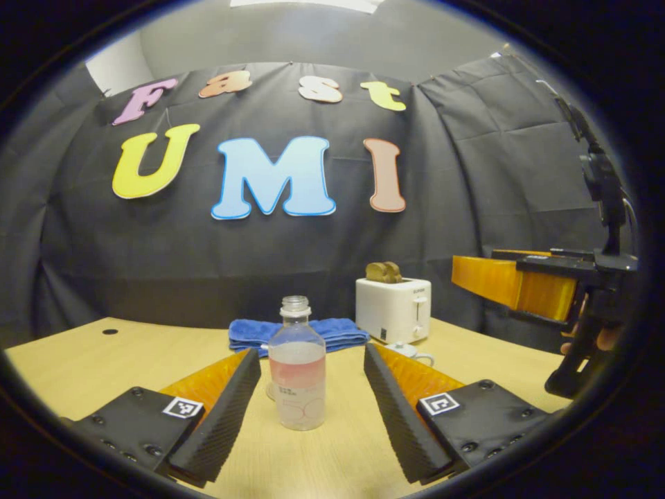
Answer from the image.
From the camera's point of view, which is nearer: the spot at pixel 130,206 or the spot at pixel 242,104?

spot at pixel 130,206

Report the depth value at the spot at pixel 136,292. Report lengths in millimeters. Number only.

534

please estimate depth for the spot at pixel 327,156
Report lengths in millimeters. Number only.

681

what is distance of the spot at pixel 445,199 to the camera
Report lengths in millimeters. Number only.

682

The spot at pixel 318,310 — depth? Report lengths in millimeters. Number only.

648

